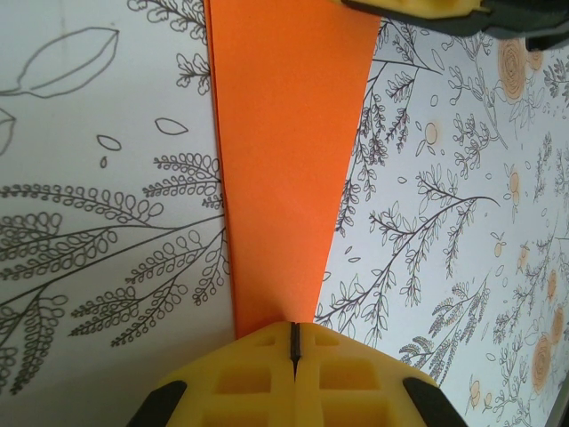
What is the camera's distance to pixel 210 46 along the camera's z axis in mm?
79

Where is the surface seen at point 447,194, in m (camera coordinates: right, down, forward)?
(0.070, -0.009, 0.151)

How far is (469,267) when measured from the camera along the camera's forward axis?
6.55 inches

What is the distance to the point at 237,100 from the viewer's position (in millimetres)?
81

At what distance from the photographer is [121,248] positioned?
70 millimetres

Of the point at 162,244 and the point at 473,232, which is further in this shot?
the point at 473,232

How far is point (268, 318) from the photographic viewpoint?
0.090 meters

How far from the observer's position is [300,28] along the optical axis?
0.291 feet

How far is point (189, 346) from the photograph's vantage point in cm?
7.9

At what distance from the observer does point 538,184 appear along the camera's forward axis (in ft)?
0.737

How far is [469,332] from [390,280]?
0.248ft

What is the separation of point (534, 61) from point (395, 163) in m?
0.161

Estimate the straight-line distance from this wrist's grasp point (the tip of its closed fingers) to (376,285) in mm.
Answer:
42

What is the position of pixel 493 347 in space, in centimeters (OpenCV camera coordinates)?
(11.4, 7.4, 18.9)

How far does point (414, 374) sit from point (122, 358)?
58 millimetres

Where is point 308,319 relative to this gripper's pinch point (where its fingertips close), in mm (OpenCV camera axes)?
(4, -5, 4)

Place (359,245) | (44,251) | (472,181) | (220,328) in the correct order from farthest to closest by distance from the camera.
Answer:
(472,181)
(359,245)
(220,328)
(44,251)

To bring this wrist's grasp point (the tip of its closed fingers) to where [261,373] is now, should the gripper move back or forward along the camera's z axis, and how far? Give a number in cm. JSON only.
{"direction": "back", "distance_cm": 2.3}

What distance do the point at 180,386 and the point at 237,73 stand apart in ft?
0.220

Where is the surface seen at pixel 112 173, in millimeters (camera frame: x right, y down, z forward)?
(-35, -8, 68)

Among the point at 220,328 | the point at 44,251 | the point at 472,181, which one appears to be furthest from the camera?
the point at 472,181

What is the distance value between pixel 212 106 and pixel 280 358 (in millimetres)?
58

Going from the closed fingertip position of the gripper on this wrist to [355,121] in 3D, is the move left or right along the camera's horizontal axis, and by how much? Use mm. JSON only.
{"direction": "right", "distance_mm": 19}

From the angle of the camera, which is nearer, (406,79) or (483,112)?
(406,79)

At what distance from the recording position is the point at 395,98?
0.125 metres

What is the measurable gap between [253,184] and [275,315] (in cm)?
3.4
